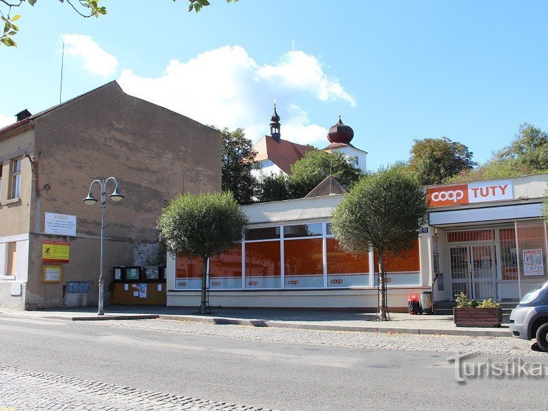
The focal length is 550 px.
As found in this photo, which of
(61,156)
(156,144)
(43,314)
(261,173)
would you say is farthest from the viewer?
(261,173)

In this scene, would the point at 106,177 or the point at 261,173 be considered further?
the point at 261,173

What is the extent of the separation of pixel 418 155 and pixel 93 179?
3489 centimetres

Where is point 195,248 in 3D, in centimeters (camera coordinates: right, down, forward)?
(-285, 157, 2010)

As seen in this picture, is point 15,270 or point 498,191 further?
point 15,270

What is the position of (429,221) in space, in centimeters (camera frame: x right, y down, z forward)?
(527, 53, 1847)

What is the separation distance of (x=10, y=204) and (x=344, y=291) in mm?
16597

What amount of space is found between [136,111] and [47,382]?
81.8ft

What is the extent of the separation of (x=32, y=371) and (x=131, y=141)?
22.9 meters

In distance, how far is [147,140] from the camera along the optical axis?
31.4 m

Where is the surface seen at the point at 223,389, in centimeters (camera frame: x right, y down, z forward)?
(-66, 242, 728)

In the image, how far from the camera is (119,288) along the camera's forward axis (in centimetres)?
2757

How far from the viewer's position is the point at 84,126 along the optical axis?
2799 cm

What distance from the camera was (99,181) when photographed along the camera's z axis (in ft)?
72.7

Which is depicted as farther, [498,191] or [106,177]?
[106,177]

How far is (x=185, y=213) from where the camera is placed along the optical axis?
2018 centimetres

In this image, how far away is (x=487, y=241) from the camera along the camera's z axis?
63.6 feet

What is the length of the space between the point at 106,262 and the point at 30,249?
4126mm

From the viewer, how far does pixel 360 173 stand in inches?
2286

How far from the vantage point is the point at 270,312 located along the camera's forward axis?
2092 centimetres

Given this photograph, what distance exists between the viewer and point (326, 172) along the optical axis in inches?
2171

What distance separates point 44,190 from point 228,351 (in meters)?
18.1

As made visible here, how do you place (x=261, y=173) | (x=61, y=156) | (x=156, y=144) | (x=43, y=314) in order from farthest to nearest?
(x=261, y=173)
(x=156, y=144)
(x=61, y=156)
(x=43, y=314)
